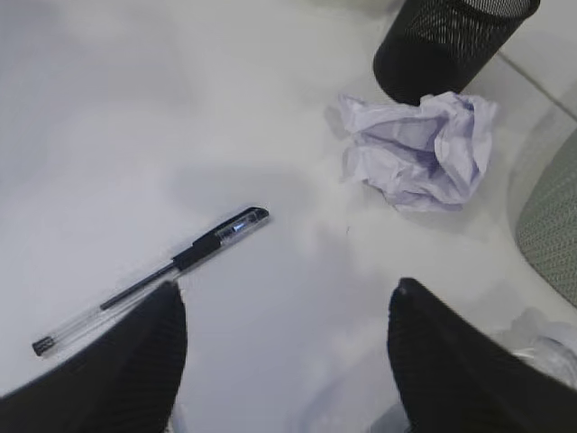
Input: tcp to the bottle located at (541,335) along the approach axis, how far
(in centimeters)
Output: about 11.8 centimeters
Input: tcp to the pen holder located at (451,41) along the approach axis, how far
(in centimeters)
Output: about 22.3 centimeters
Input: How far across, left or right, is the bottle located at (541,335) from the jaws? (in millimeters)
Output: right 164 millimeters
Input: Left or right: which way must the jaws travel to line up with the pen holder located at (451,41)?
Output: right
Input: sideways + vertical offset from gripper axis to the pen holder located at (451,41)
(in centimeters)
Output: right 11.9 centimeters, up 4.5 centimeters
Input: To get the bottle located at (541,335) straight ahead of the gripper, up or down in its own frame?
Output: down
